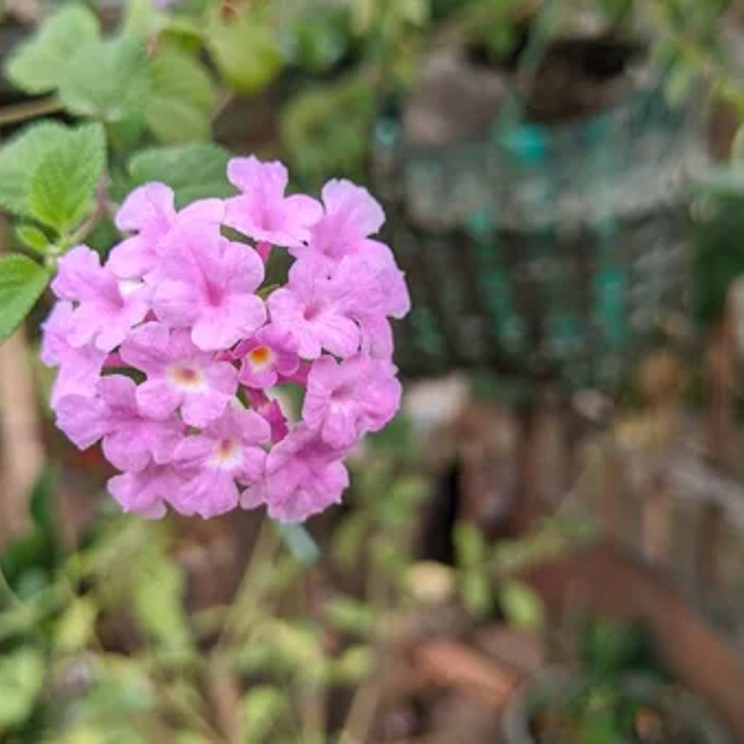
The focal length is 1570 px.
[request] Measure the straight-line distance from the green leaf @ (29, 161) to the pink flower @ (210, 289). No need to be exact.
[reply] ~31 millimetres
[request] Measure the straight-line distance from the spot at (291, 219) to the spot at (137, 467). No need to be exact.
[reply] ~26 millimetres
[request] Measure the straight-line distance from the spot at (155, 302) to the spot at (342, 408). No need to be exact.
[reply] ~19 millimetres
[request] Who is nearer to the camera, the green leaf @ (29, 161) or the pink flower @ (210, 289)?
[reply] the pink flower
